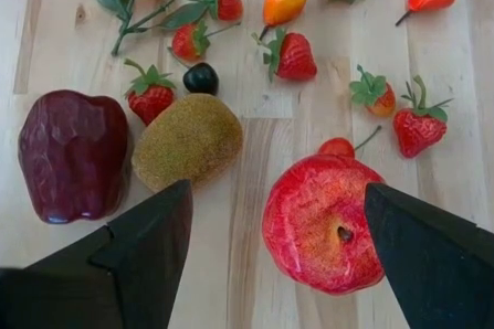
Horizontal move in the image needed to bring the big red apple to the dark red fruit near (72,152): left.
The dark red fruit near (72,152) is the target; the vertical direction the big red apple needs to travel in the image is up.
